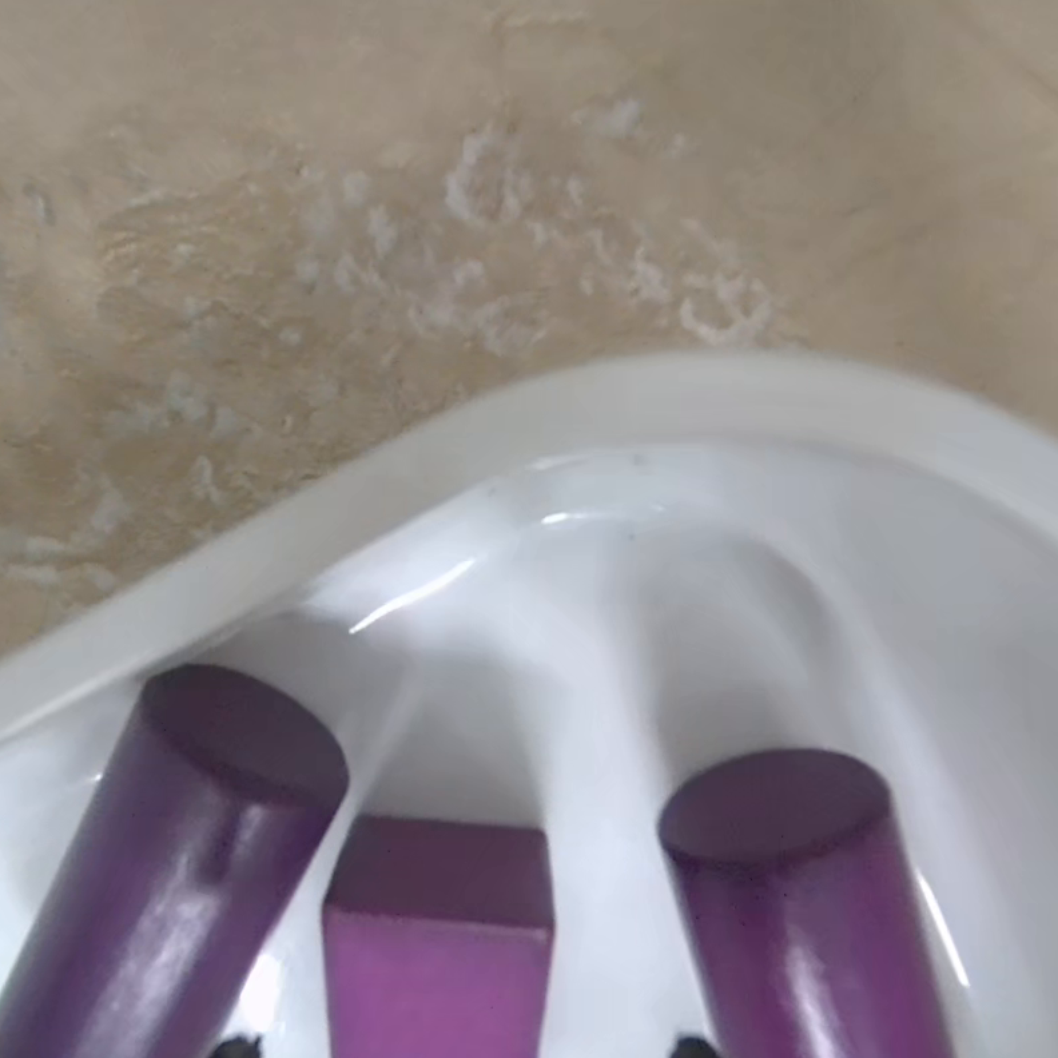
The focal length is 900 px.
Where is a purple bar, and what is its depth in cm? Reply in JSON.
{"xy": [433, 1011], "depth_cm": 11.7}
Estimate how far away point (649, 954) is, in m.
0.138
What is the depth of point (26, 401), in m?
0.131
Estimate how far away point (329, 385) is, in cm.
12.8
